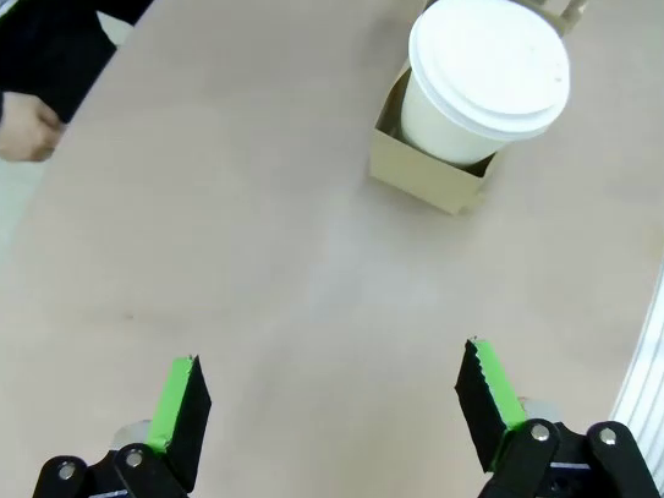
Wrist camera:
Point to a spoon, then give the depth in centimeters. no spoon visible
Locate the seated cup and estimate the distance from the camera (centimeters). column 483, row 72, 21.5 centimeters
